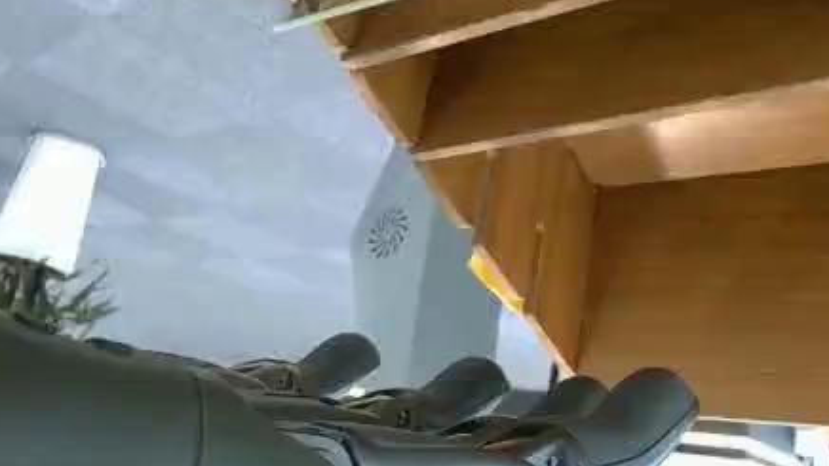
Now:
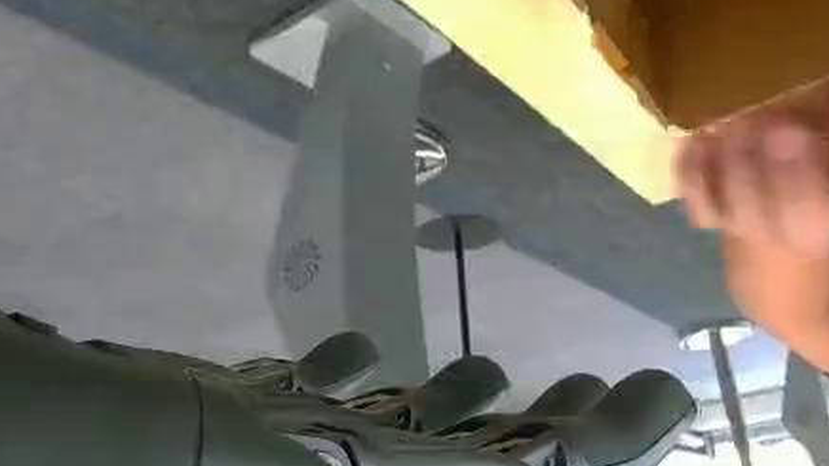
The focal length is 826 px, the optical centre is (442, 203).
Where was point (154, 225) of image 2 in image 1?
[280, 141]
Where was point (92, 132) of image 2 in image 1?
[230, 44]
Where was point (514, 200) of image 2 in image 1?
hidden
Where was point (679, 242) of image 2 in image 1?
hidden
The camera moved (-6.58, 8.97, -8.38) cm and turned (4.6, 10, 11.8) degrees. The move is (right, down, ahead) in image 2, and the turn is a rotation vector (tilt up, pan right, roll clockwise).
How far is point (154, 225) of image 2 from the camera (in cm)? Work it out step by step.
In image 1: (280, 141)
Lens distortion: small
With the camera's turn undone = (280, 141) rotated by (-4.6, -10, -11.8) degrees = (122, 257)
Shift in x = 122 − 154 = -32 px
Pixels from centre = 122 − 442 = -320 px
Depth = (focal length × move right − pixels from centre × move ahead) / shift = (826 × (-6.58) − (-320) × (-8.38)) / (-32) = (-5435.08 − 2681.6) / (-32) = -8116.68 / (-32) = 253.6 cm
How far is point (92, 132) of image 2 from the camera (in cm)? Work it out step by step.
In image 1: (230, 44)
Lens distortion: small
With the camera's turn undone = (230, 44) rotated by (-4.6, -10, -11.8) degrees = (48, 168)
Shift in x = 48 − 92 = -44 px
Pixels from centre = 48 − 442 = -394 px
Depth = (focal length × move right − pixels from centre × move ahead) / shift = (826 × (-6.58) − (-394) × (-8.38)) / (-44) = (-5435.08 − 3301.72) / (-44) = -8736.8 / (-44) = 198.6 cm
